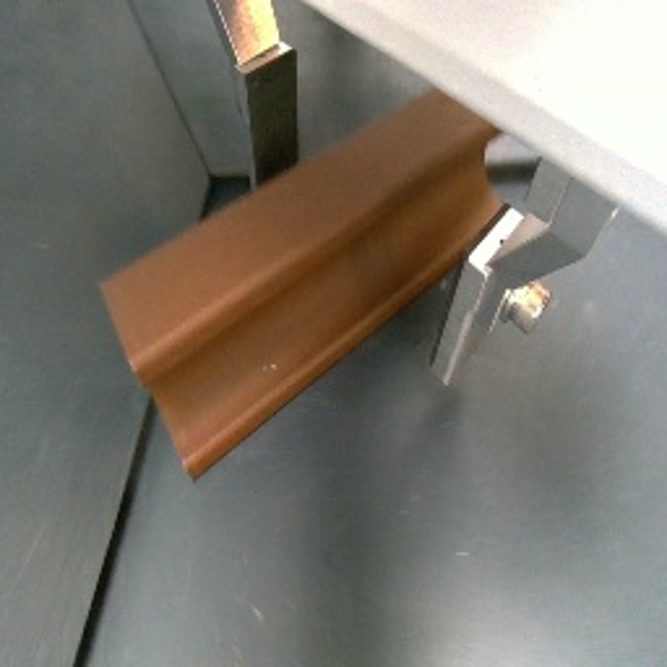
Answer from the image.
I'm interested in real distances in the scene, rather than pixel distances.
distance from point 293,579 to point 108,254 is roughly 4 in
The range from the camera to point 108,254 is 6 in.
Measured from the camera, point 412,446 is 5 in away.
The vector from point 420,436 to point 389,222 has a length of 2 in.
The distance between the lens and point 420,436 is 5 in.
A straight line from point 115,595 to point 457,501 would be 4 in long.
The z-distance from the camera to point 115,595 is 4 in.
